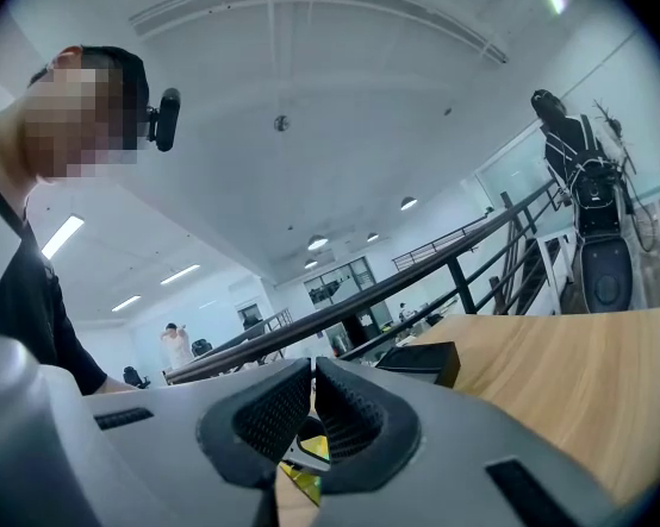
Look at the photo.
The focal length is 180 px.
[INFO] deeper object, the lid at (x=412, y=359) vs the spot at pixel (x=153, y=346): The spot at pixel (x=153, y=346).
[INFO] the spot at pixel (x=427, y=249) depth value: 6.49 m.
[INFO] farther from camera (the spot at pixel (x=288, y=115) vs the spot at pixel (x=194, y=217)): The spot at pixel (x=288, y=115).
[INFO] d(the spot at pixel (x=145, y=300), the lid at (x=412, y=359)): 7.16 m.
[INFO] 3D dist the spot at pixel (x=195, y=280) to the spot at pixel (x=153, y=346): 2.63 m.
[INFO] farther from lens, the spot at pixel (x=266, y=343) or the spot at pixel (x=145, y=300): The spot at pixel (x=145, y=300).
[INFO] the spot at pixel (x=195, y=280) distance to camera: 4.73 m.
